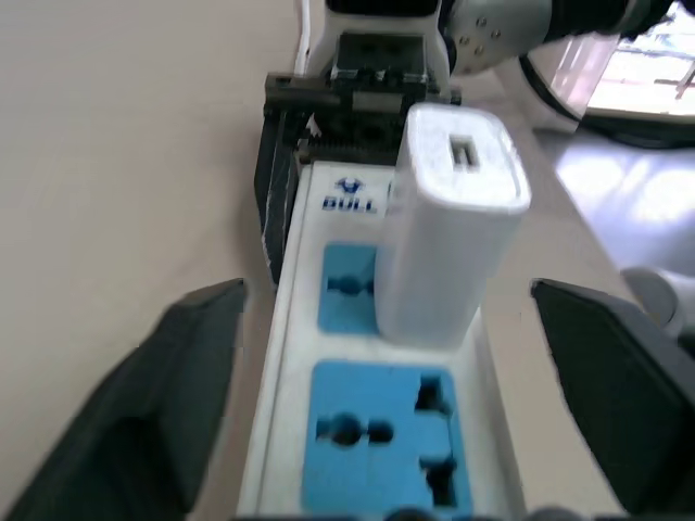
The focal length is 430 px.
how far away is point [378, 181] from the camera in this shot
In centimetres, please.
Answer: ~16.3 centimeters.
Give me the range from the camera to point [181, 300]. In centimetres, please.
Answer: ~8.2 centimeters.
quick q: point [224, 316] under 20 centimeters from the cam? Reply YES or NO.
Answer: YES.
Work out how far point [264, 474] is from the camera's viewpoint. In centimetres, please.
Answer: ~9.0 centimeters.
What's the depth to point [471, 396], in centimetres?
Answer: ~10.6 centimeters.
